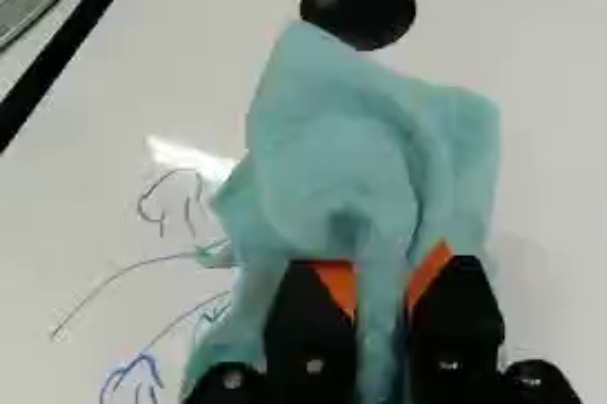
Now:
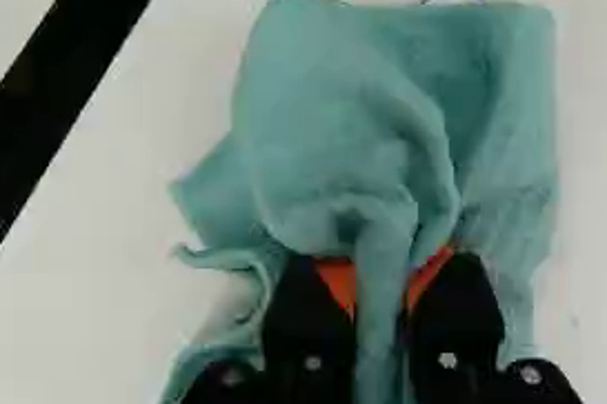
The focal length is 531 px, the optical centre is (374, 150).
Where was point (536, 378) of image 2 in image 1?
on the gripper
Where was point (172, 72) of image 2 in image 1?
out of view
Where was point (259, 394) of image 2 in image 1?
on the gripper
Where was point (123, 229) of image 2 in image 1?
out of view
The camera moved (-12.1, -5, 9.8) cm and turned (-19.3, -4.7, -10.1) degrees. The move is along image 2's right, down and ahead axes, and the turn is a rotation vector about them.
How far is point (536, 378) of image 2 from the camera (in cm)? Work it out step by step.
Match in image 1: it moves with the camera, so can't triangulate
Depth by eye ≈ 12.2 cm
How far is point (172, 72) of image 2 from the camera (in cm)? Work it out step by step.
Match in image 1: out of view, so can't triangulate
Depth by eye ≈ 22.4 cm
